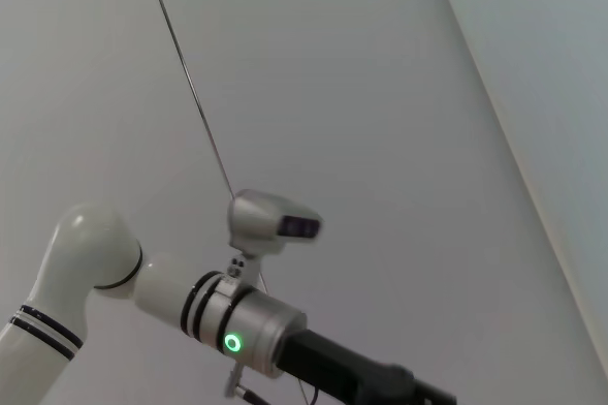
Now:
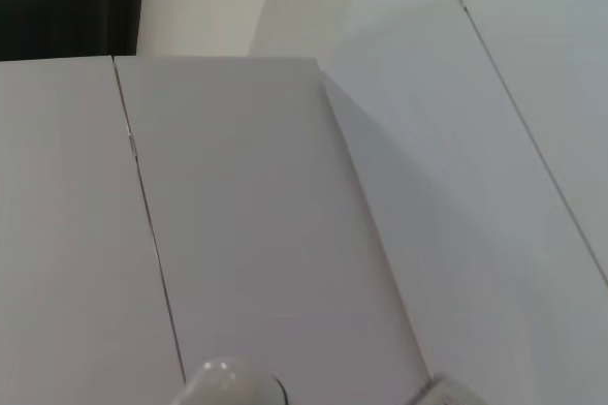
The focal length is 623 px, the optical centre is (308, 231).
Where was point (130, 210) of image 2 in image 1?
[151, 22]
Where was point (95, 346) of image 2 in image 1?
[138, 181]
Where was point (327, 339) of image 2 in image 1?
[395, 146]
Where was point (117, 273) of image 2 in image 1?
[148, 98]
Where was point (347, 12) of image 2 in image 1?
out of view
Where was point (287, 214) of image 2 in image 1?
[336, 1]
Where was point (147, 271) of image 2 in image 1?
[180, 92]
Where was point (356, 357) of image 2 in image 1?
[431, 164]
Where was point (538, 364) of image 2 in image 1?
out of view
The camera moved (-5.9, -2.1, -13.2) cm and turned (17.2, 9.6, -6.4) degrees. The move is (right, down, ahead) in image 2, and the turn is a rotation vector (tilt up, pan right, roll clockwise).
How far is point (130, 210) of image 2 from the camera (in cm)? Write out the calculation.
Match in image 1: (151, 22)
Lens distortion: small
Without the rotation = (151, 22) rotated by (-17.2, -9.6, 6.4) degrees = (61, 189)
Parallax in x = 61 - 130 = -69 px
Pixels from centre = 61 - 308 = -247 px
Depth = (focal length * move right - pixels from centre * move ahead) / parallax = (623 * (-5.9) - (-247) * (-13.2)) / (-69) = (-3675.7 - 3260.4) / (-69) = -6936.1 / (-69) = 100.5 cm
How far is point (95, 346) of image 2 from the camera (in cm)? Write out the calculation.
Match in image 1: (138, 181)
Lens distortion: small
Without the rotation = (138, 181) rotated by (-17.2, -9.6, 6.4) degrees = (11, 347)
Parallax in x = 11 - 95 = -84 px
Pixels from centre = 11 - 308 = -297 px
Depth = (focal length * move right - pixels from centre * move ahead) / parallax = (623 * (-5.9) - (-297) * (-13.2)) / (-84) = (-3675.7 - 3920.4) / (-84) = -7596.1 / (-84) = 90.4 cm
